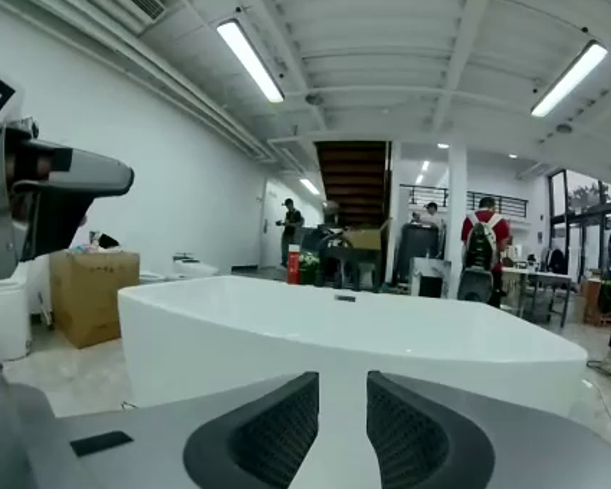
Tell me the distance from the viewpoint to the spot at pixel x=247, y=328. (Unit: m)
Its depth is about 0.458 m.
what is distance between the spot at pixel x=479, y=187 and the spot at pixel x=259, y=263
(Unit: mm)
Looks like 5667 mm.
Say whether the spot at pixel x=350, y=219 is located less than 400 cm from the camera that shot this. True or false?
false
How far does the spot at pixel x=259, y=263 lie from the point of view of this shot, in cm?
Its depth is about 472.5 cm.
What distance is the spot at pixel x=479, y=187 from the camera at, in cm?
Around 440.3 cm.
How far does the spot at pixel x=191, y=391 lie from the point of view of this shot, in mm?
Its depth is about 499 mm.
